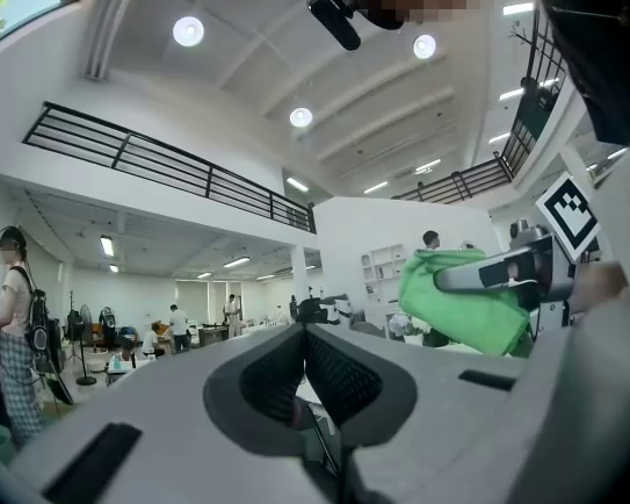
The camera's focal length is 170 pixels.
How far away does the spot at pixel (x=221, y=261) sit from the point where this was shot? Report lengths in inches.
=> 194 in.
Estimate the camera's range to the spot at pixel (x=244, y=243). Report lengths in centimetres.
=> 380 cm.
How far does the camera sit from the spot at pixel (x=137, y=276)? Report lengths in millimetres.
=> 4237 mm.
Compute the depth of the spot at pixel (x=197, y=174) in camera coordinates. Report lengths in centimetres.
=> 242 cm.
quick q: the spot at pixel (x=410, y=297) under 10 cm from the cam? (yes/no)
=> No.
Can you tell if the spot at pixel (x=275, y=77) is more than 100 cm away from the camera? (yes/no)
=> Yes.
